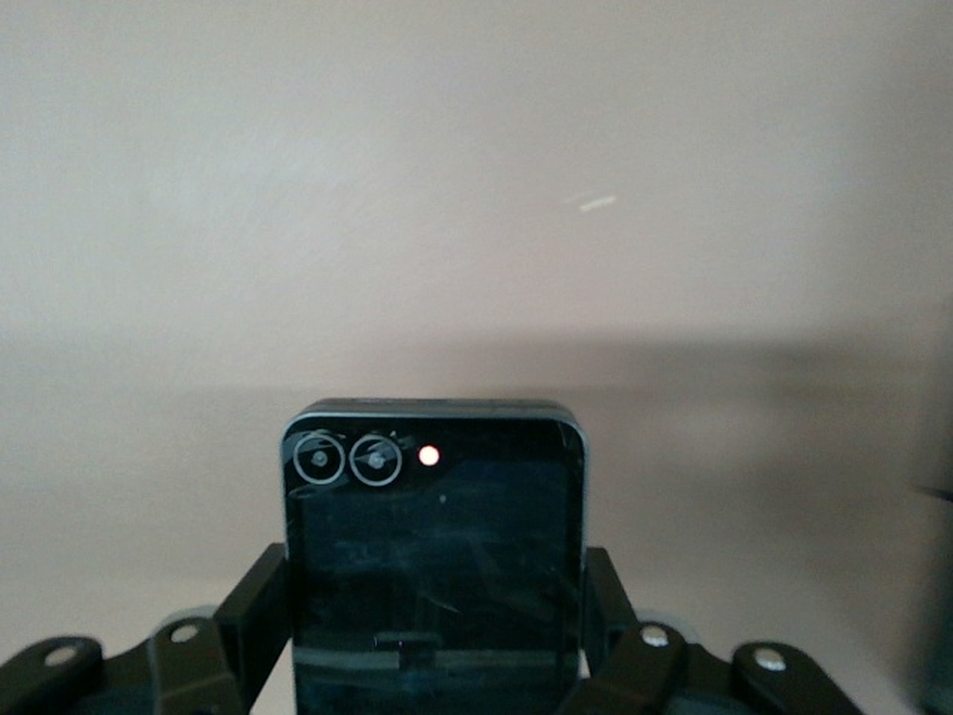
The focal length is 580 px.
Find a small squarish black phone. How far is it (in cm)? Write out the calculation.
Position in the image: (435, 510)
Edges: (288, 557), (581, 557)
Apparent size = 581 - 288 = 293 px
Real size: about 7.3 cm
Depth = focal length * real size / apparent size = 580 * 7.3 / 293 = 14.5 cm
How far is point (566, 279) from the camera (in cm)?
24.1
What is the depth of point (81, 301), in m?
0.245
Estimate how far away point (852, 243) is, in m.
0.238
